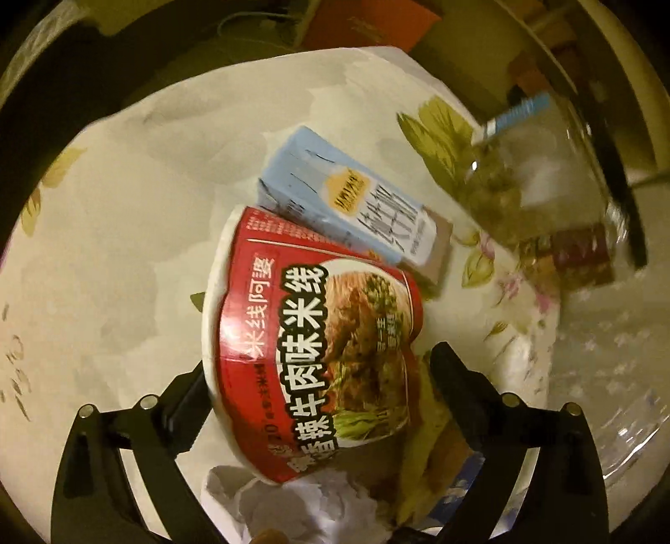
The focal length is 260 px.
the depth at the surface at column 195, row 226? 13.1 centimetres
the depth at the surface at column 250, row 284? 8.8 centimetres
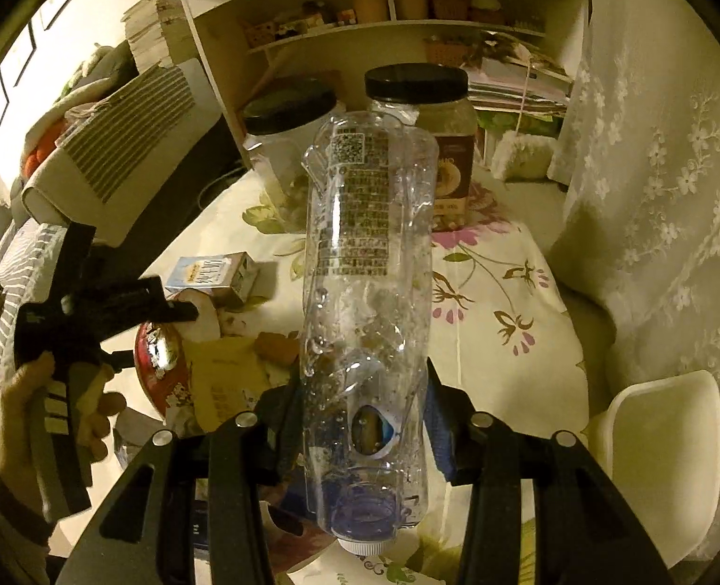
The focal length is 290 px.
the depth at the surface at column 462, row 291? 25.6 centimetres
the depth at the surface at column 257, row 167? 26.6 centimetres
